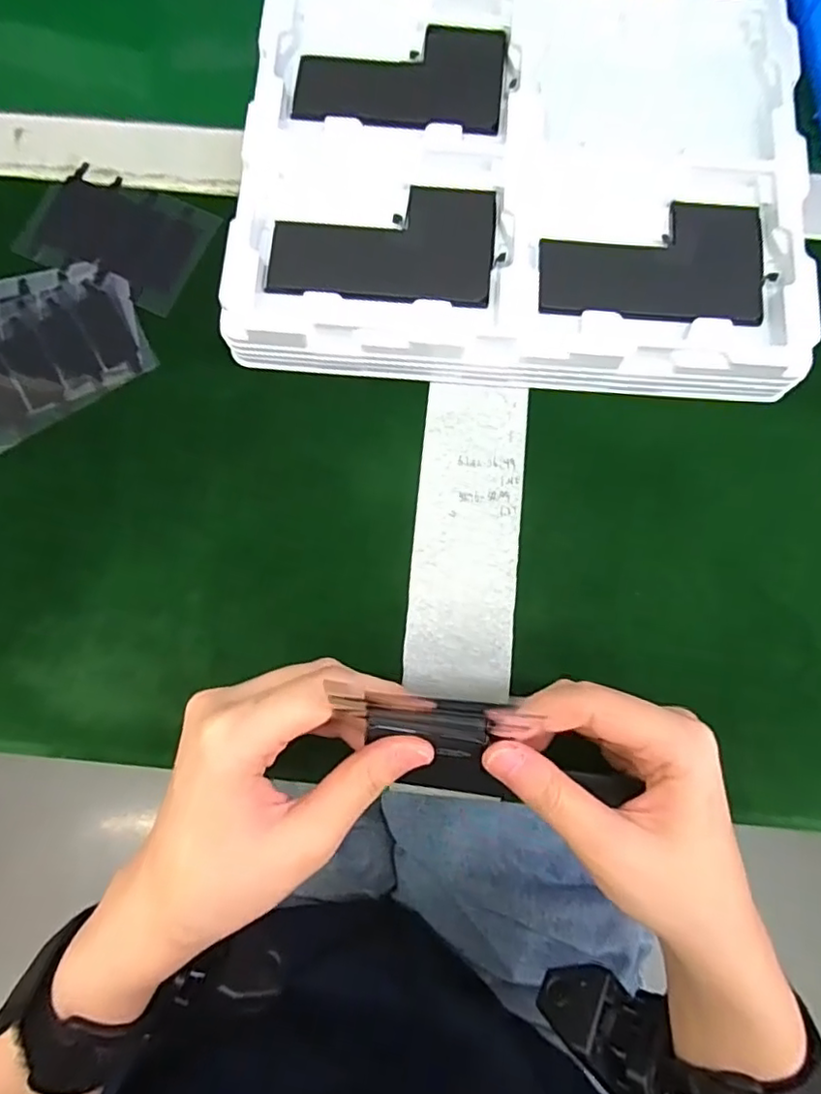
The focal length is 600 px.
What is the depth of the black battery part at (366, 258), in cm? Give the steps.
Edge pixels: (272, 234), (494, 251)
Actual span ≈ 10.8 cm
Apparent span = √((494 - 272)² + (251 - 234)²) = 223 px
Distance = focal length × actual span / apparent span = 600 × 10.8 / 223 = 29.1 cm
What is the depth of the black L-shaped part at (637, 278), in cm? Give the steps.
Edge pixels: (538, 254), (763, 266)
Actual span ≈ 10.9 cm
Apparent span = √((763 - 538)² + (266 - 254)²) = 225 px
Distance = focal length × actual span / apparent span = 600 × 10.9 / 225 = 29.1 cm
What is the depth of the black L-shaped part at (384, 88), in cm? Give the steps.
Edge pixels: (298, 65), (503, 82)
Actual span ≈ 10.8 cm
Apparent span = √((503 - 298)² + (82 - 65)²) = 206 px
Distance = focal length × actual span / apparent span = 600 × 10.8 / 206 = 31.5 cm
